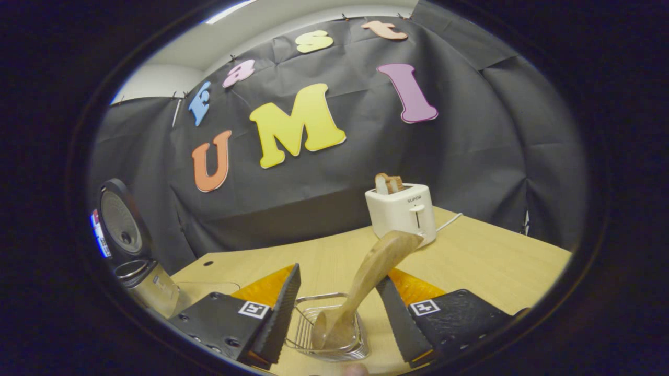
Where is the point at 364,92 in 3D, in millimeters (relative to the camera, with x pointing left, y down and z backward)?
(-116, -466, -502)

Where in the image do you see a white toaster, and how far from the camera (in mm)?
[402,211], 373 mm

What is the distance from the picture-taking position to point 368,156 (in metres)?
0.562

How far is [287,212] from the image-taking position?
25.55 inches

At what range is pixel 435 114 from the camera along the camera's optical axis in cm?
47.9

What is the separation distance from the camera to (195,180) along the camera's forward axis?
2.323 feet

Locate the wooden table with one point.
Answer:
(486, 266)

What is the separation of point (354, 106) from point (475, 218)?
73.5 centimetres

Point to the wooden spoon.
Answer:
(384, 256)

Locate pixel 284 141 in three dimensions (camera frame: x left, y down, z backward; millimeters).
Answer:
(186, -268, -595)

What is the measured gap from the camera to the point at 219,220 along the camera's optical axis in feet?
2.318

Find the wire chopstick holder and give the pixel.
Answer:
(300, 334)

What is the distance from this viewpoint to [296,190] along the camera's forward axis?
622mm

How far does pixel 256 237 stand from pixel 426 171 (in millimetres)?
778

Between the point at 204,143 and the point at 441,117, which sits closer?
the point at 441,117

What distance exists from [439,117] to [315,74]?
0.537 metres

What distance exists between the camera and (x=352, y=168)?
578 millimetres

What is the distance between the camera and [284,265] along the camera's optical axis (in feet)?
1.570

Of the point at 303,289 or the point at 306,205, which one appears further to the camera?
the point at 306,205

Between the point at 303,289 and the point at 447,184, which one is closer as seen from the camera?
the point at 303,289

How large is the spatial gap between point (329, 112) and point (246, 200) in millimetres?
522
